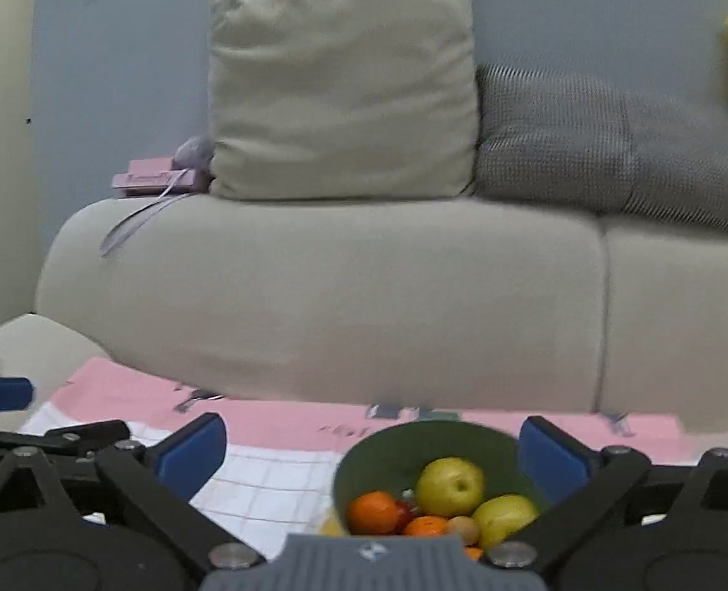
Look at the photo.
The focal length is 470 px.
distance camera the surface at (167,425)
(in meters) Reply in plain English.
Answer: About 0.57m.
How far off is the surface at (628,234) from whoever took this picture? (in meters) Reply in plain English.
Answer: 0.60m or so.
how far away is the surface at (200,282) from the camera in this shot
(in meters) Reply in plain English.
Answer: Depth: 0.68m.
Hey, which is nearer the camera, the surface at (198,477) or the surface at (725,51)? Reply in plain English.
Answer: That's the surface at (198,477).
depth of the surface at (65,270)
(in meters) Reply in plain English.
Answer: Maybe 0.74m.
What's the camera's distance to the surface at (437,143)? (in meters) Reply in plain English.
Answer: The depth is 0.65m.
